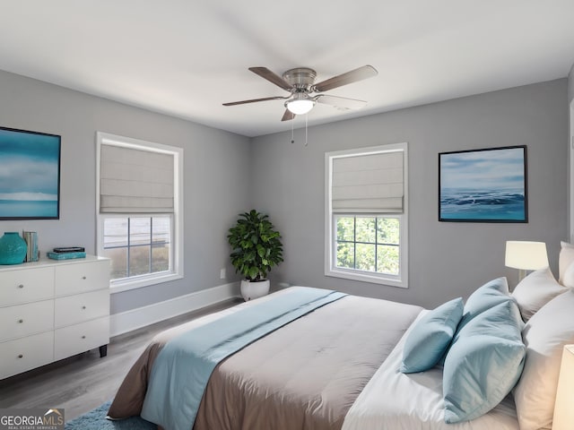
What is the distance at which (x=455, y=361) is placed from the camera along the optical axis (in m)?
1.30

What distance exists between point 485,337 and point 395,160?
2869 millimetres

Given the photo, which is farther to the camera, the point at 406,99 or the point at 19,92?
the point at 406,99

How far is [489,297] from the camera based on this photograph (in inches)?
70.6

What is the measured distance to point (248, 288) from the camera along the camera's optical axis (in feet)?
14.9

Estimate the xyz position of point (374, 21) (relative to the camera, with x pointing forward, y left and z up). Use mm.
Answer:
(2061, -562, 1243)

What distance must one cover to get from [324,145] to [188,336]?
10.5 ft

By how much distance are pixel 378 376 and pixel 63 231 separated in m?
3.14

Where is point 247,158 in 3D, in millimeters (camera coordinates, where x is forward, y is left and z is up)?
(5227, 636, 929)

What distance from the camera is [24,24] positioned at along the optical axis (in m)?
2.10

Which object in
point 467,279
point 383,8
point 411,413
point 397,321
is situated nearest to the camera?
point 411,413

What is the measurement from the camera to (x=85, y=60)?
257 cm

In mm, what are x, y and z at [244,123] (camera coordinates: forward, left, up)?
(4398, 585, 1262)

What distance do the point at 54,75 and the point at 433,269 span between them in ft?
13.8

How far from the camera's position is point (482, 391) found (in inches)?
47.0

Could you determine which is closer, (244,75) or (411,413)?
(411,413)

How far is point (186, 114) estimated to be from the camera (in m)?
4.00

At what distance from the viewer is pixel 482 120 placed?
327 centimetres

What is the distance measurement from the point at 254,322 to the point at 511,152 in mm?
2918

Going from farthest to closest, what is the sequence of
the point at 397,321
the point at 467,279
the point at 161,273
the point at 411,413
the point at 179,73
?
the point at 161,273 → the point at 467,279 → the point at 179,73 → the point at 397,321 → the point at 411,413

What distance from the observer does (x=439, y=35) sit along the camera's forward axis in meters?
2.21

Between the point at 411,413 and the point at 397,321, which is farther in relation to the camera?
the point at 397,321

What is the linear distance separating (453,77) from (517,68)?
0.48 meters
